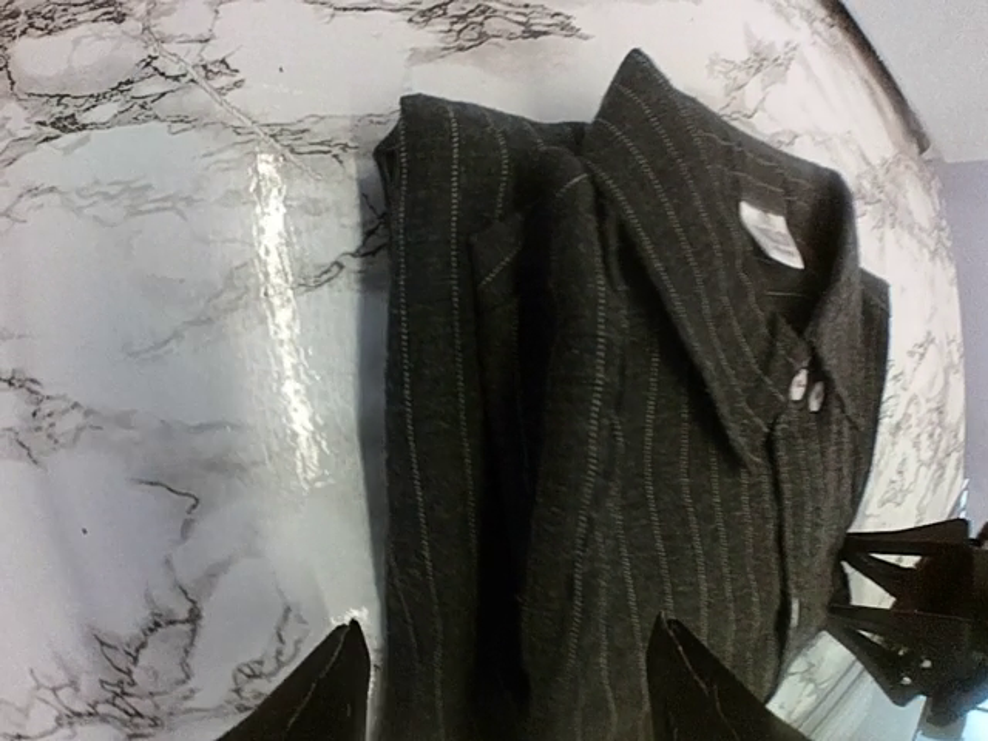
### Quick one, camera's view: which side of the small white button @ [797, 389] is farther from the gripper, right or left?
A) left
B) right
B

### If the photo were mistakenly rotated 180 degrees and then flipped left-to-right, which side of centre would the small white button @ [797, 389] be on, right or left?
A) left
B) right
B

